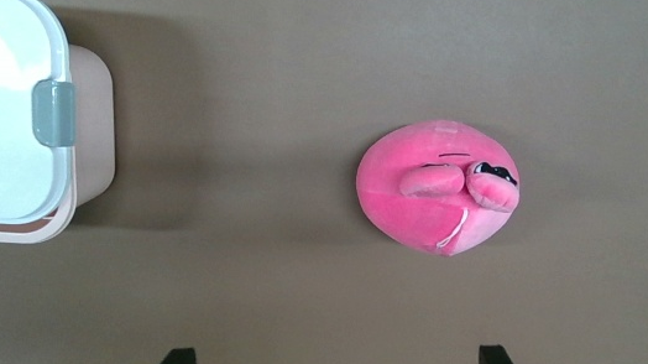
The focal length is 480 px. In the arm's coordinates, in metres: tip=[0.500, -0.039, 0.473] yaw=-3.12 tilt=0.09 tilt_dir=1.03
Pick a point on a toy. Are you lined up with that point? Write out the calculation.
Toy: at (441, 188)
Spot straight below the gripper: (372, 169)
Offset right in the image ≈ 0.066 m
Offset up in the image ≈ 0.001 m
Image right, in the arm's axes = (cos(yaw), sin(yaw)) = (cos(-3.12), sin(-3.12)) = (-1.000, -0.022)
Image up, in the arm's axes = (-sin(yaw), cos(yaw)) = (0.022, -1.000)
Move = offset right × image right + offset up × image up = 0.066 × (-1.000, -0.022) + 0.001 × (0.022, -1.000) = (-0.066, -0.002) m
New position = tip + move = (0.500, -0.039) + (-0.066, -0.002) = (0.434, -0.041) m
Distance to move = √((-0.066)² + (-0.002)²) = 0.066 m
Lined up (within 0.02 m)? 0.066 ≥ 0.02, so no
